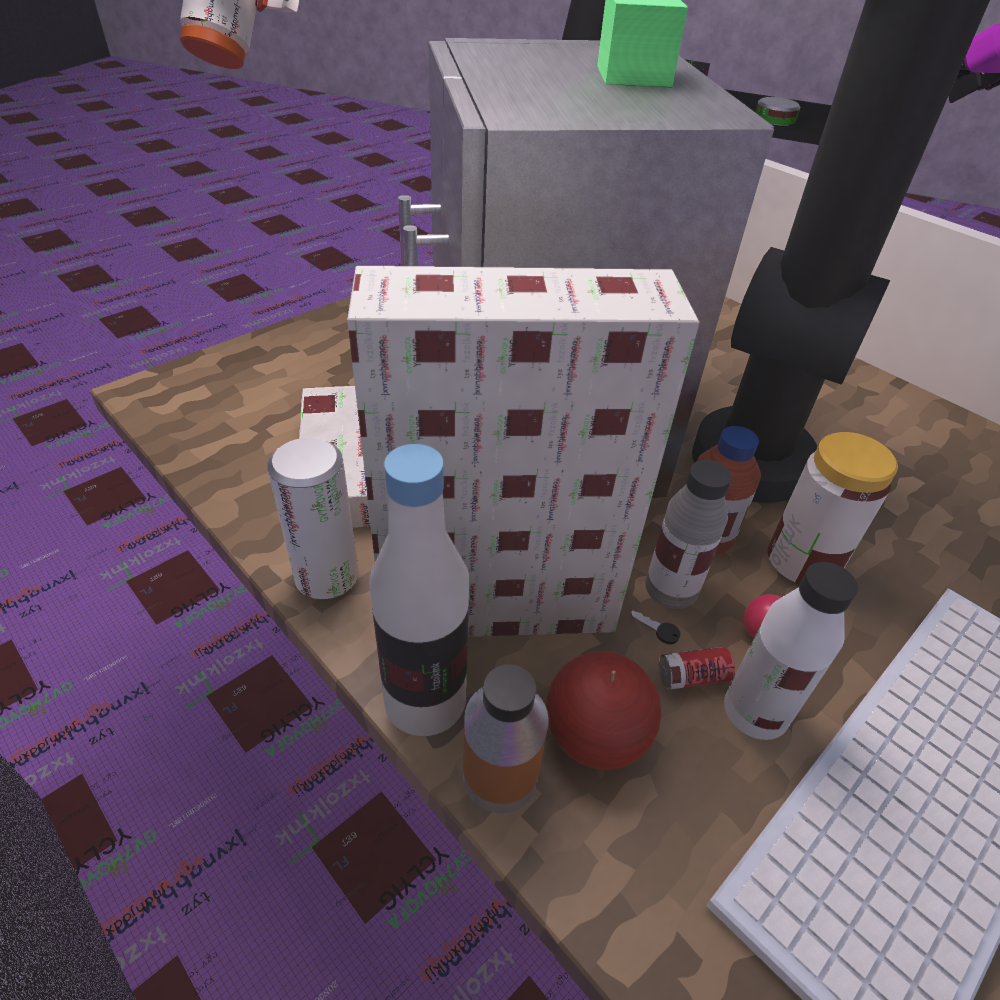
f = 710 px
Q: distance between the jar at pixel (218, 30) and the spot at (169, 300) (cm)? Format: JSON
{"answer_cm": 150.1}
What's the depth of the block at pixel (641, 41) in this frame (cm)? Format: JSON
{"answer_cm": 50.4}
Which is nearer in depth, the spot at (441, 381) or the bottle at pixel (689, 536)? Format: JSON
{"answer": "spot at (441, 381)"}
depth from camera for the jar at pixel (218, 30)
In cm, please. Format: JSON
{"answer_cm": 76.2}
What distance separates the keyboard at pixel (890, 834) from the camera (cm)? Format: JSON
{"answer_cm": 45.4}
Where along the depth axis is the spot at (486, 505), counting from the camera (cm)? Format: JSON
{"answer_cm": 46.5}
The spot at (351, 409) vs the spot at (614, 143), which is nearer the lens? Format: JSON
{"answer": "spot at (614, 143)"}
is the spot at (169, 300) nearer to camera compared to the spot at (678, 544)
Format: JSON
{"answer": false}
